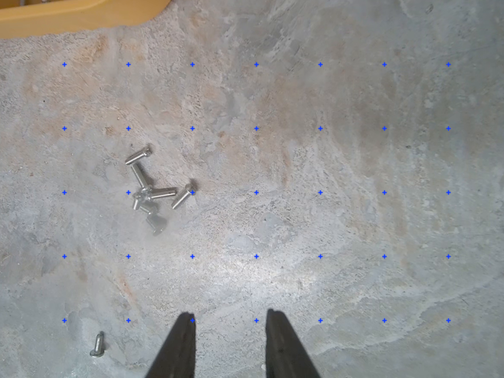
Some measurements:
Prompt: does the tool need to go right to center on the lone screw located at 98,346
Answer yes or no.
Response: no

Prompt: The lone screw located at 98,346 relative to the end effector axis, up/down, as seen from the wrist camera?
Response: 17.1 centimetres down in the tool frame.

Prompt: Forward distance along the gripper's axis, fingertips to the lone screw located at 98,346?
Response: That'd be 10.1 centimetres.

